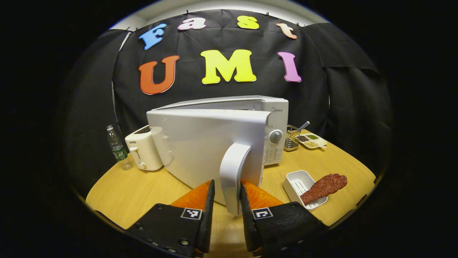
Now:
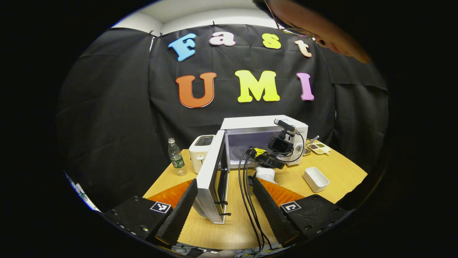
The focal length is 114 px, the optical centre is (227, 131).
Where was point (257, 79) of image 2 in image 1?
[228, 58]
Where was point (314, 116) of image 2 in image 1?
[302, 102]
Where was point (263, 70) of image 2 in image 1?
[235, 48]
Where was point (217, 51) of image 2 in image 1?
[184, 35]
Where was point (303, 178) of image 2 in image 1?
[283, 186]
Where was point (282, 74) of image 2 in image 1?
[259, 53]
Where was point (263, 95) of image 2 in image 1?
[234, 75]
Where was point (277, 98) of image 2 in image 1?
[253, 78]
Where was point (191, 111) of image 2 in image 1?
[151, 99]
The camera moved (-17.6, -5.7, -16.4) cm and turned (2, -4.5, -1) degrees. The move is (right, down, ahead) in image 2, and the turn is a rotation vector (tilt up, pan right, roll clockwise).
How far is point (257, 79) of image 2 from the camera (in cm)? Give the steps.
Match in image 1: (228, 58)
Lens distortion: too large to triangulate
Depth ≈ 78.4 cm
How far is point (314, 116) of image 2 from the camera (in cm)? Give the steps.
Match in image 1: (302, 102)
Lens distortion: too large to triangulate
Depth ≈ 84.0 cm
